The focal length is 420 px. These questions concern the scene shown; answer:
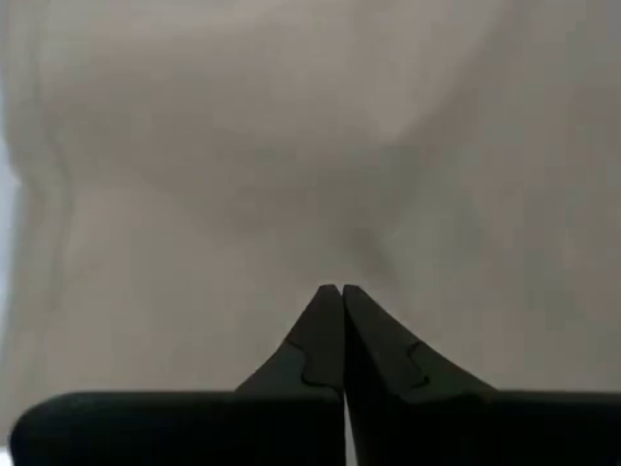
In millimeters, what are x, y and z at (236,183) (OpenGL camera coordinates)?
(-27, 18, -151)

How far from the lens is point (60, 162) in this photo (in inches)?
6.62

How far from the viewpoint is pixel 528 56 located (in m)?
0.139

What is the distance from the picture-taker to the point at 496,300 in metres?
0.132

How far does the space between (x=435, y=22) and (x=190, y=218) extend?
11.2 centimetres

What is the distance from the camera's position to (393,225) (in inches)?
5.51

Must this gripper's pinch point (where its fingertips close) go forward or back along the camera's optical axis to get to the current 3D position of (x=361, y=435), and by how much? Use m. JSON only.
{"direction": "back", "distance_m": 0.030}

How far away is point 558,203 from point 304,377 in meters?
0.111

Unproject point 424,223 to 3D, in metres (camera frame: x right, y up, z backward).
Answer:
(0.038, 0.003, -0.139)

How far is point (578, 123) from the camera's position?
133mm

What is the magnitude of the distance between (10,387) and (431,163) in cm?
17.6

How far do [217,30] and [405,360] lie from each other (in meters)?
0.149

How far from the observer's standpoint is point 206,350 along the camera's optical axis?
0.140 metres

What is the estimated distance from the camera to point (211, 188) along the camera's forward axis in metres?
0.153

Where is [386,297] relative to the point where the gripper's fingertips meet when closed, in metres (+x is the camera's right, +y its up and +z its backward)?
(0.017, -0.002, -0.026)

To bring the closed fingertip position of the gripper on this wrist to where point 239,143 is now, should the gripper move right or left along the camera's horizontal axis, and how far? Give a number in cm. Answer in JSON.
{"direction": "left", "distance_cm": 3.4}

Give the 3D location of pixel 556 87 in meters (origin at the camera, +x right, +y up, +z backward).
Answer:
(0.080, 0.047, -0.136)

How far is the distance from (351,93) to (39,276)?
0.140 m

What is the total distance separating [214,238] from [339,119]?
6.2 centimetres

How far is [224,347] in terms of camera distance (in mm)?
139

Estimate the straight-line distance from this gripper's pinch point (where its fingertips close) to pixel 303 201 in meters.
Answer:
0.048

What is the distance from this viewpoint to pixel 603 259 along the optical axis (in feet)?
0.418
